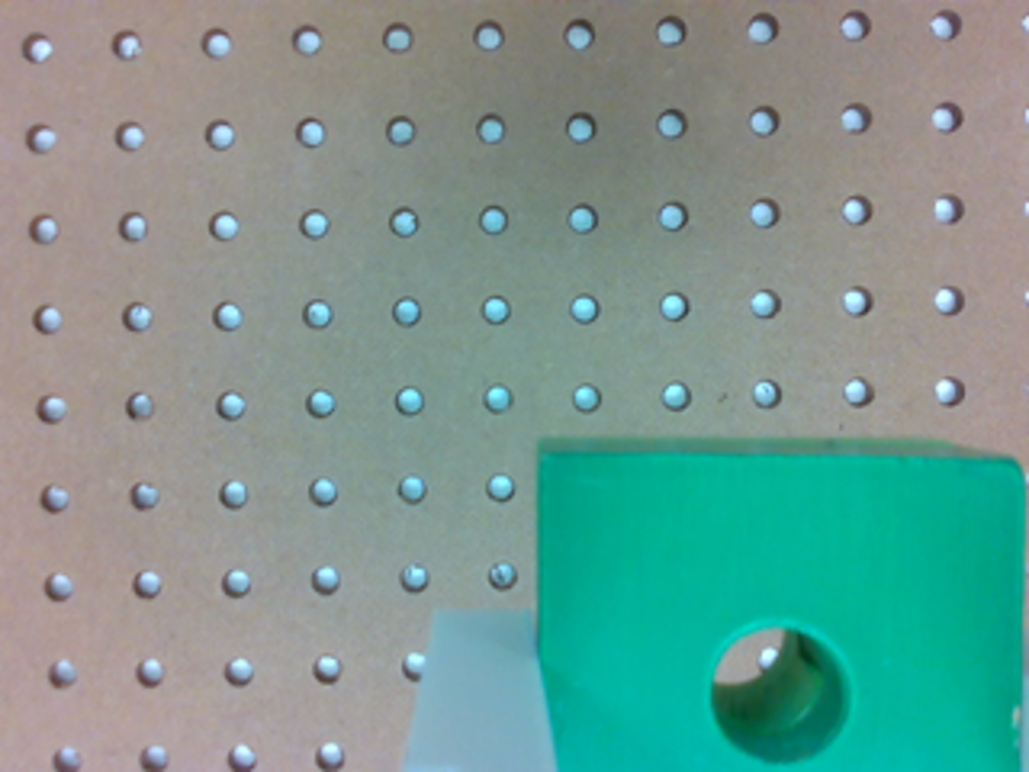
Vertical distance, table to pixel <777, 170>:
0.0 centimeters
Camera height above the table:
27.9 centimeters
